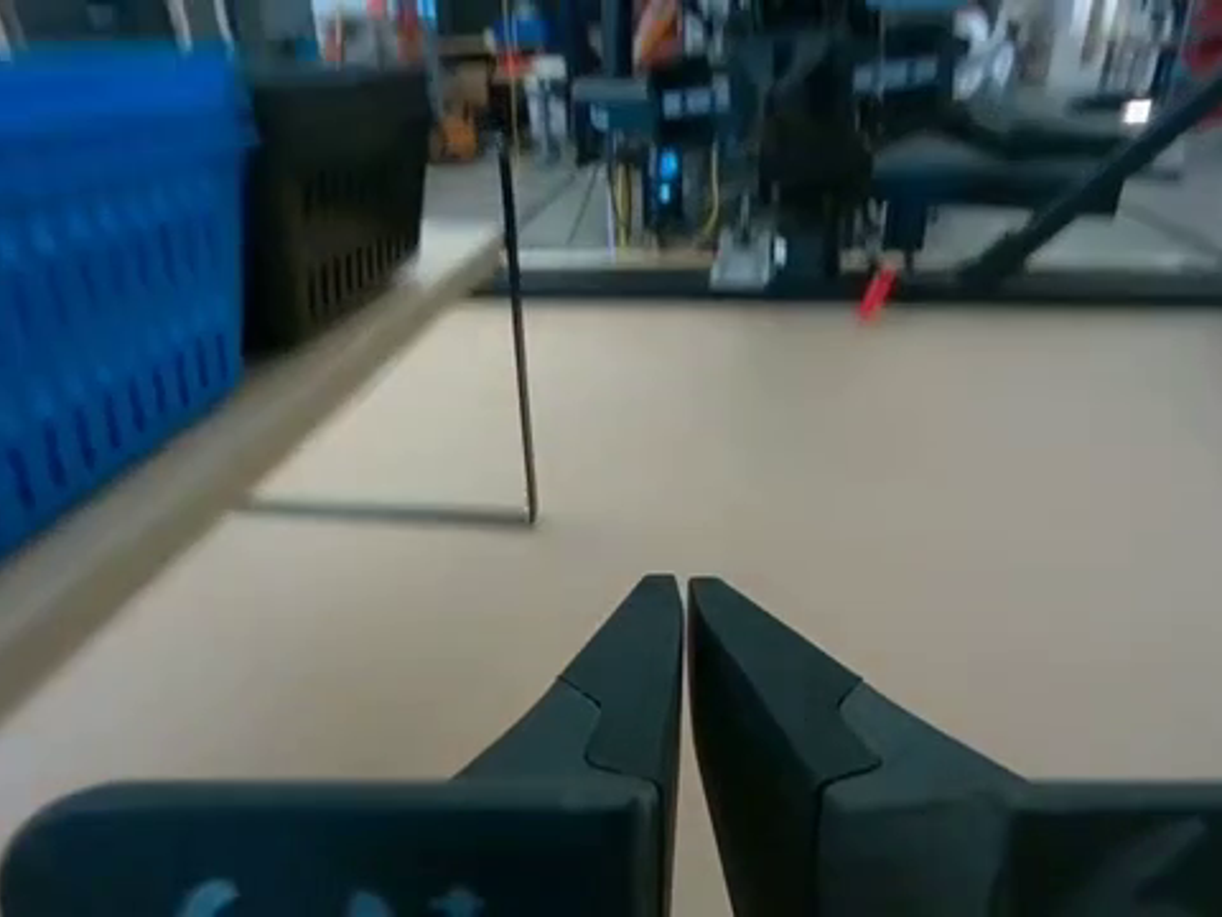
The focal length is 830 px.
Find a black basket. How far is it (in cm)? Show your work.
Location: (342, 118)
Edges: (335, 321), (340, 71)
Size in pixels = √((340 - 335)² + (321 - 71)²) = 250 px
Actual size ≈ 7.1 cm
Distance = focal length · actual size / size in pixels = 830 · 7.1 / 250 = 23.6 cm
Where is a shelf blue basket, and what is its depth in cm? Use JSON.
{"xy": [16, 192], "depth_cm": 13.4}
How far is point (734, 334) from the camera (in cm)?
47.7
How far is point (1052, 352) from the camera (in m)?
0.438
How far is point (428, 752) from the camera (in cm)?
23.2
